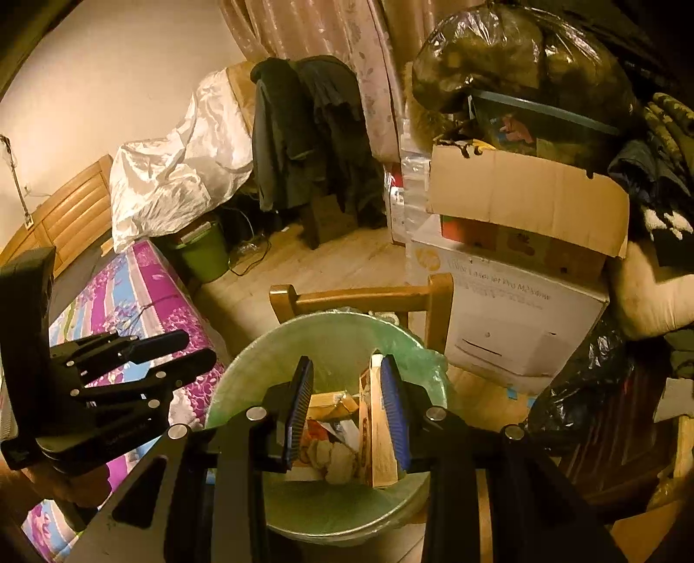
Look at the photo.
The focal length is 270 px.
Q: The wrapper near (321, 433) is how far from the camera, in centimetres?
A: 32.8 cm
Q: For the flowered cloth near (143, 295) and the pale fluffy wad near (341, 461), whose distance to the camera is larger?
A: The flowered cloth
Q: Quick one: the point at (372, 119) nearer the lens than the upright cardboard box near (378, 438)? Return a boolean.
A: False
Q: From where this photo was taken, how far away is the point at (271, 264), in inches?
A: 57.4 in
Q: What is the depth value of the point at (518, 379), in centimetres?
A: 64.7 cm
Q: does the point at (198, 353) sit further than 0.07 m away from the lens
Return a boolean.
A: True
